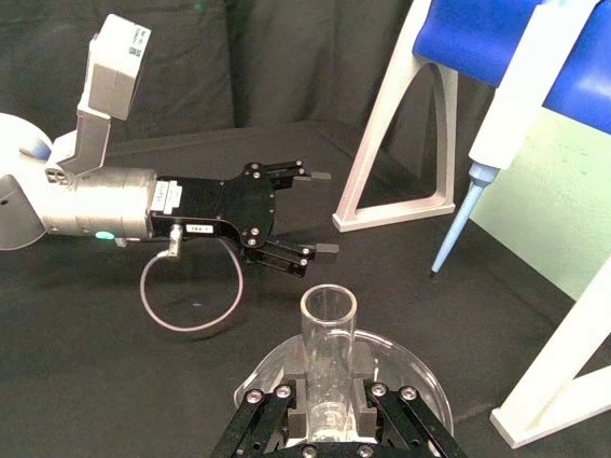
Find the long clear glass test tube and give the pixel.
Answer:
[328,336]

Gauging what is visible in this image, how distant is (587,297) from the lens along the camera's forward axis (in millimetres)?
256

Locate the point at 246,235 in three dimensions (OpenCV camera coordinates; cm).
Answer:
(-4.6, 0.5, 32.6)

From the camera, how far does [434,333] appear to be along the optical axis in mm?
397

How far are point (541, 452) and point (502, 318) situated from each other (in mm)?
132

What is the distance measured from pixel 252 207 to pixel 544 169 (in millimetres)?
636

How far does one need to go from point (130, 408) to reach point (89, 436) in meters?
0.031

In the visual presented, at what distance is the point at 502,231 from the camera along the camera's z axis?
88.3 cm

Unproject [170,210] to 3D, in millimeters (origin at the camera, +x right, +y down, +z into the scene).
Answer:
(-104, -14, 325)

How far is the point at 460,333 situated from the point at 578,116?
0.213 metres

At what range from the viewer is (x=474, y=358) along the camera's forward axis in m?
0.376

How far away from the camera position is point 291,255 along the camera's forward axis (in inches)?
13.33

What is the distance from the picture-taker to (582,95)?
0.267 meters

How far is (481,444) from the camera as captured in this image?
1.016ft

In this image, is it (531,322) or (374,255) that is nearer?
(531,322)

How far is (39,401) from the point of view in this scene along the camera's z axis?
1.026 ft

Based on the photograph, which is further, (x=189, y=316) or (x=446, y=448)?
(x=189, y=316)

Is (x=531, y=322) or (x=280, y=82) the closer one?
(x=531, y=322)
